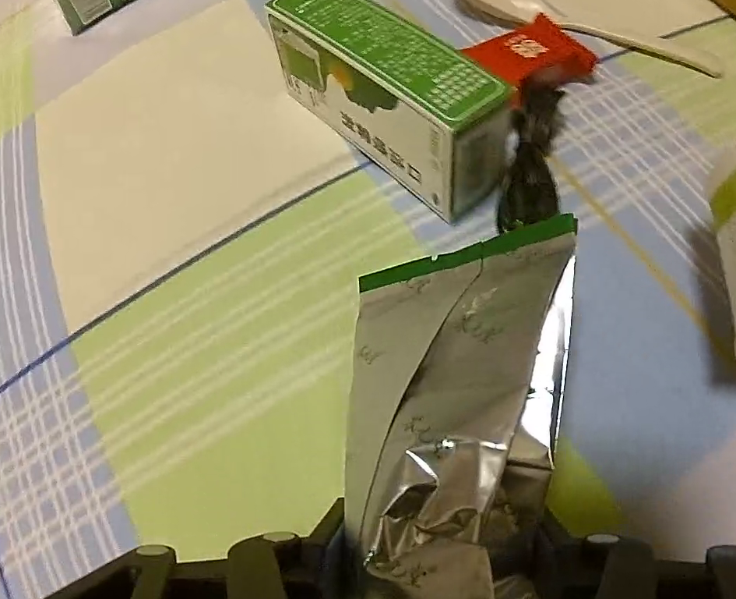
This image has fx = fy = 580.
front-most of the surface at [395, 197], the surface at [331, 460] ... The surface at [331, 460]
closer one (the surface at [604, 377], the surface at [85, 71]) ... The surface at [604, 377]
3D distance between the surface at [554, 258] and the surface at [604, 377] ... 8.2 cm
